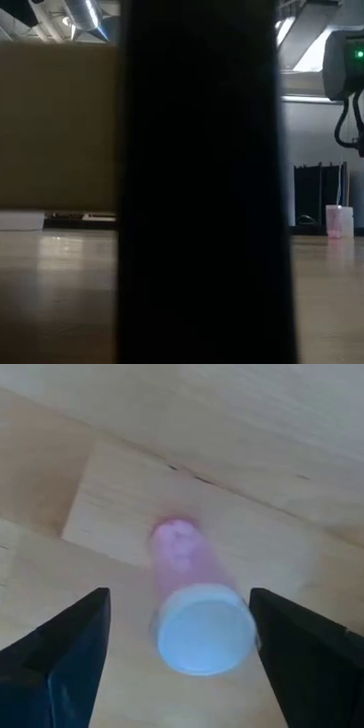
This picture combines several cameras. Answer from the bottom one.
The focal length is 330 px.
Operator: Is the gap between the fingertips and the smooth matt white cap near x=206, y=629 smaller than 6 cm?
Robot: yes
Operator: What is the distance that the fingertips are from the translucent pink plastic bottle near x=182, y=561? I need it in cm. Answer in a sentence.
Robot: The translucent pink plastic bottle near x=182, y=561 is located 1.2 cm from the end effector's fingertips.
